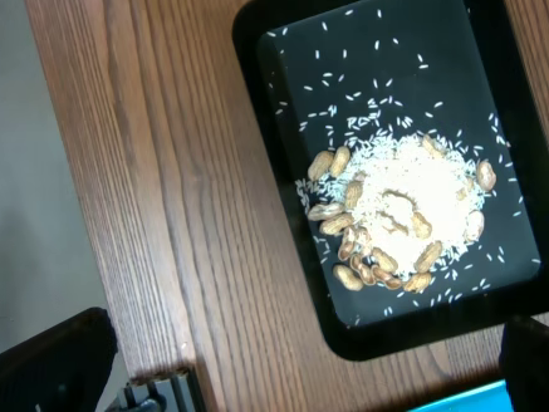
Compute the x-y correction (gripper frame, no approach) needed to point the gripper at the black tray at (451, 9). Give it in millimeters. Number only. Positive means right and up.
(111, 57)
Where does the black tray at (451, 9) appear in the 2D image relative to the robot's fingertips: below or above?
above
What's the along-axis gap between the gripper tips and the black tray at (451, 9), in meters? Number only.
0.275
